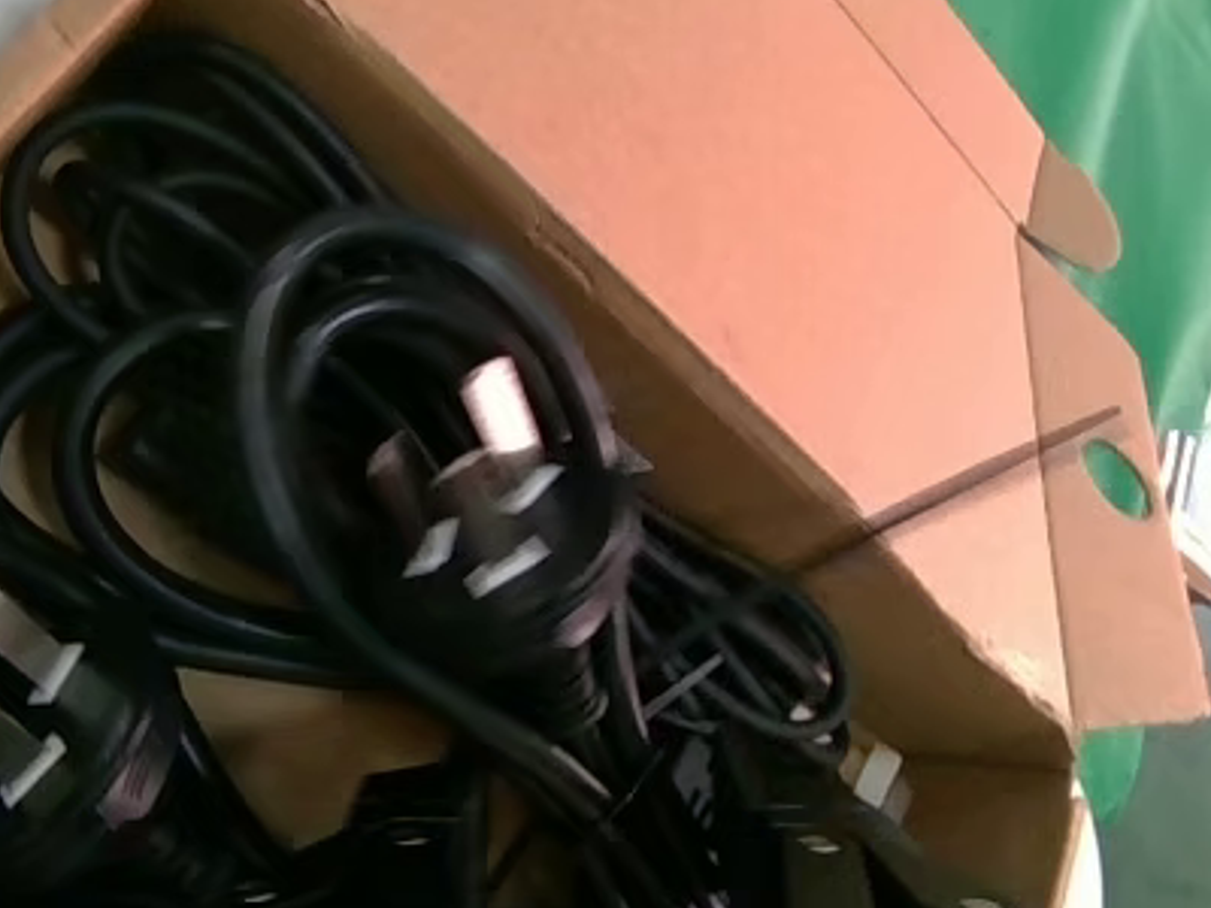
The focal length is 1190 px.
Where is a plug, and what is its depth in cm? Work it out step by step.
Location: (507, 579)
Endpoints: (418, 653), (604, 466)
Span in pixels = √((604 - 418)² + (653 - 466)²) = 264 px
Physical span ≈ 3.5 cm
Depth = focal length × physical span / span in pixels = 1190 × 3.5 / 264 = 15.8 cm
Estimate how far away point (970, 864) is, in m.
0.24
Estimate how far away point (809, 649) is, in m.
0.23
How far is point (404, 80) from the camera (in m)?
0.18
